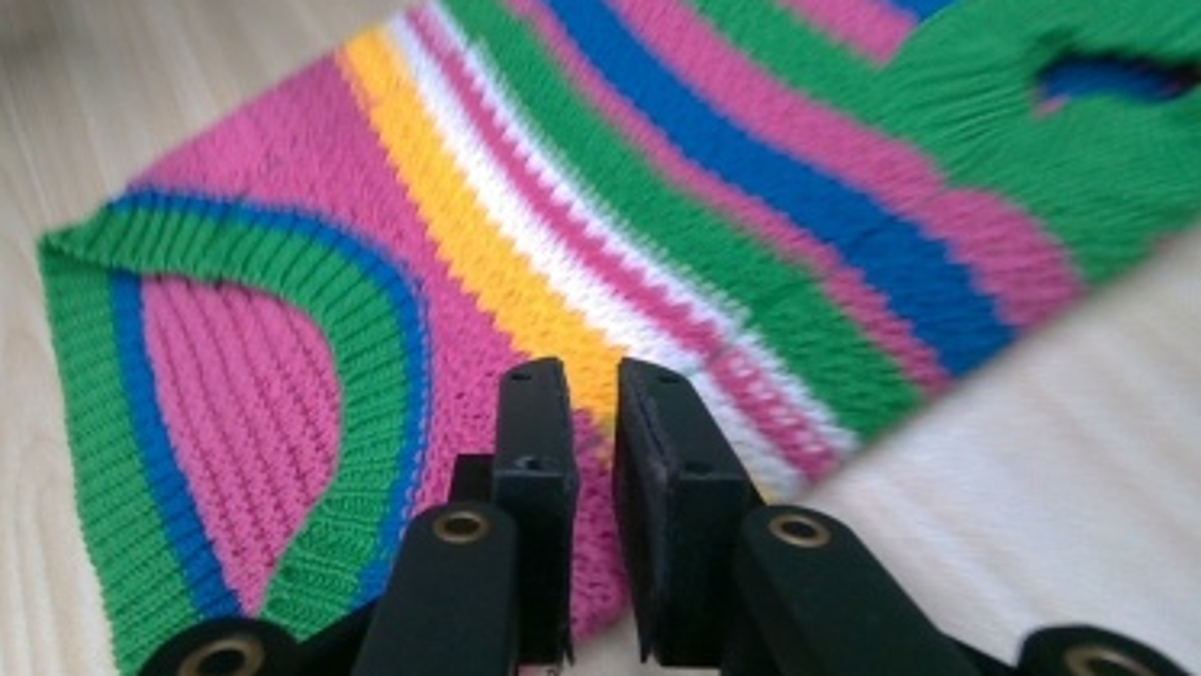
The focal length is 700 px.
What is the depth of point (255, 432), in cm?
14.4
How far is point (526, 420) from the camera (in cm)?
8.6
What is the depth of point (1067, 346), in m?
0.118
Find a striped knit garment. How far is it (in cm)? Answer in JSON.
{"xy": [761, 181], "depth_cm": 12.9}
